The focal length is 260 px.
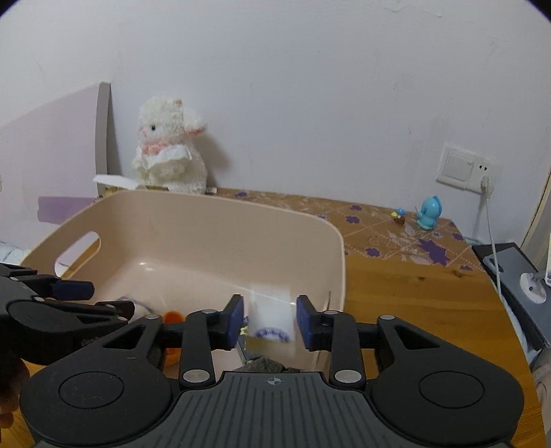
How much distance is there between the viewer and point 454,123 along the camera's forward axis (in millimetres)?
408

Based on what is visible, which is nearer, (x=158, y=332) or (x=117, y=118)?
(x=158, y=332)

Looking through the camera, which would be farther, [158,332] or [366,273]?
[366,273]

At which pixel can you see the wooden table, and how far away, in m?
(413, 293), 0.331 m

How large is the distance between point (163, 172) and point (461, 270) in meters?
0.58

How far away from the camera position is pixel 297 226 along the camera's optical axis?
26.2cm

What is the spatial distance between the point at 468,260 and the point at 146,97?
30.78 inches

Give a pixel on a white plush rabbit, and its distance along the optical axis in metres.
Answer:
[169,155], 0.425 metres

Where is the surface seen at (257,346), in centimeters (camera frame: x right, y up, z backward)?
(-1.9, -10.6, -24.9)

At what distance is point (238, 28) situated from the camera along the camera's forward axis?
37.7 centimetres

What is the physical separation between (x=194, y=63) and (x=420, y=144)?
509mm

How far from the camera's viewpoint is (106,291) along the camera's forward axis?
0.976 ft

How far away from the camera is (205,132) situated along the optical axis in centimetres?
52.1

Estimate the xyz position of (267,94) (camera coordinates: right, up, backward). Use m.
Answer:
(-0.016, 0.297, -0.456)

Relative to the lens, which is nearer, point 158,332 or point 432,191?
point 158,332

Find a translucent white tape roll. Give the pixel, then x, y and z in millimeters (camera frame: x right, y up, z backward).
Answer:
(272, 321), at (-3, -89, -283)

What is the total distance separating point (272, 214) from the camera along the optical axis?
0.27 metres

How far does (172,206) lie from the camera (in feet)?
0.97

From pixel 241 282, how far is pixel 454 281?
343 millimetres

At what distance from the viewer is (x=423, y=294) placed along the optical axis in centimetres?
32.9
